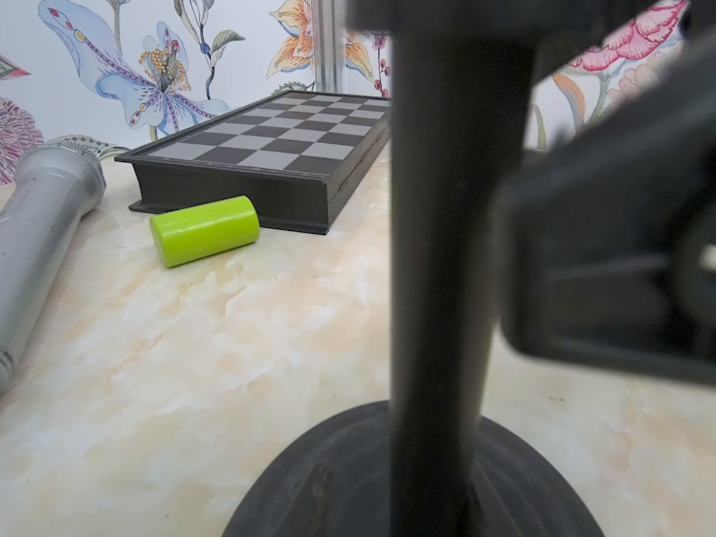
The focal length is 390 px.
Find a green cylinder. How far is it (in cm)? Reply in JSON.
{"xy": [201, 231], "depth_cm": 23.4}
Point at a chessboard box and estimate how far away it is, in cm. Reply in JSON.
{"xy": [326, 133], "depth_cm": 37.1}
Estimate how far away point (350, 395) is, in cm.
16.7
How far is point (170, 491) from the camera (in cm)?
13.1
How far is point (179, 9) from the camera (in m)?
0.46
